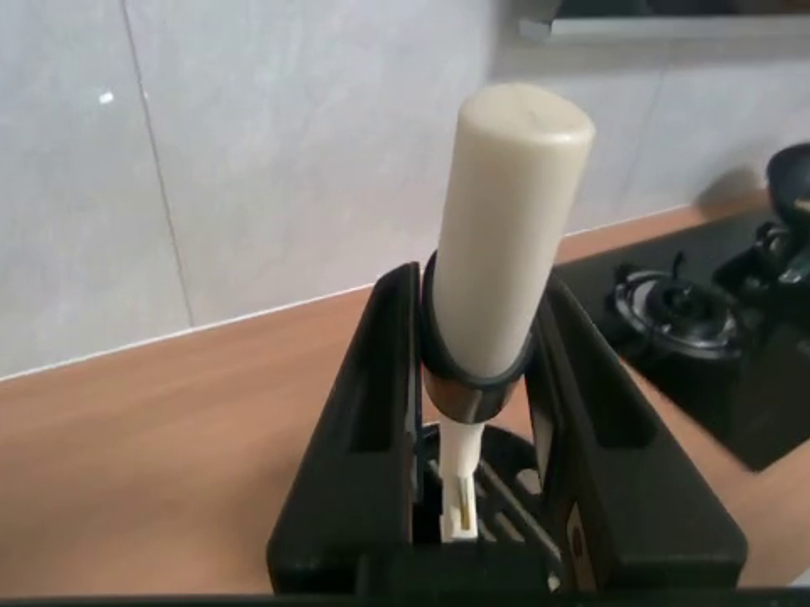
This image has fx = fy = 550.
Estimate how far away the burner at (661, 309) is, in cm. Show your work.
Physical span ≈ 18.0 cm
Endpoints: (614, 298), (740, 330)
Apparent span = sqrt((740 - 614)^2 + (330 - 298)^2) = 130 px
Distance = focal length * physical span / apparent span = 550 * 18.0 / 130 = 76.2 cm
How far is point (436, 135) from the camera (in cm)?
72.9
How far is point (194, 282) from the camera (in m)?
0.682
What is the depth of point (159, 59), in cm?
51.2
